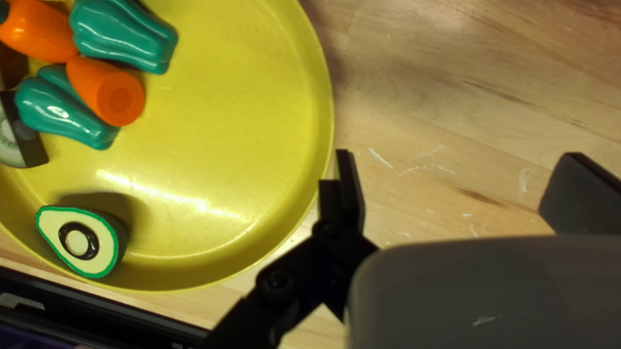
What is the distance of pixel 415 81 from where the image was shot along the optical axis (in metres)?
0.24

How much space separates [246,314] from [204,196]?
0.587 feet

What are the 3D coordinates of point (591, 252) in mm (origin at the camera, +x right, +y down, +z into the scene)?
(61, 17, 74)

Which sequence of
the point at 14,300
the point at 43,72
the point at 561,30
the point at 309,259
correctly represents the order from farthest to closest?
1. the point at 14,300
2. the point at 561,30
3. the point at 43,72
4. the point at 309,259

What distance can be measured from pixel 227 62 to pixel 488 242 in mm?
204

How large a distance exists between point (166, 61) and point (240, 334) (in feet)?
0.65

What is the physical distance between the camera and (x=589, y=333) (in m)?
0.06

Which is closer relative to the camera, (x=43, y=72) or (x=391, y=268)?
(x=391, y=268)

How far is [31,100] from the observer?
21.2cm

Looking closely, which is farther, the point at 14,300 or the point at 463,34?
the point at 14,300

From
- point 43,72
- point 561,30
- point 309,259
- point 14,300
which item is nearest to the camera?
point 309,259

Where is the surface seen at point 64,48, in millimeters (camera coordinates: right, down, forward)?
(-153, -78, 216)

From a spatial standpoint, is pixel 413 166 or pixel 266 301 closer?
pixel 266 301

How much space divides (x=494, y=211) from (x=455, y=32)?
0.14 metres

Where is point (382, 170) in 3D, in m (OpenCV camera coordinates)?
(0.055, -0.002, 0.256)

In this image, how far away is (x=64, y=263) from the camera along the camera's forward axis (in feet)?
0.80

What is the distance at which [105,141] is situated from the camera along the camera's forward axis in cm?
23.4

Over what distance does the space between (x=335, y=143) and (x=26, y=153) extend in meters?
0.21

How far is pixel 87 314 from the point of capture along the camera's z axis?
275mm

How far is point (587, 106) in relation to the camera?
24.8cm

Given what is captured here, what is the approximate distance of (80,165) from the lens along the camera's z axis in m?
0.25

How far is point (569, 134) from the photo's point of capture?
0.25 meters

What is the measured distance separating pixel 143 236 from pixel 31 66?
0.14 metres
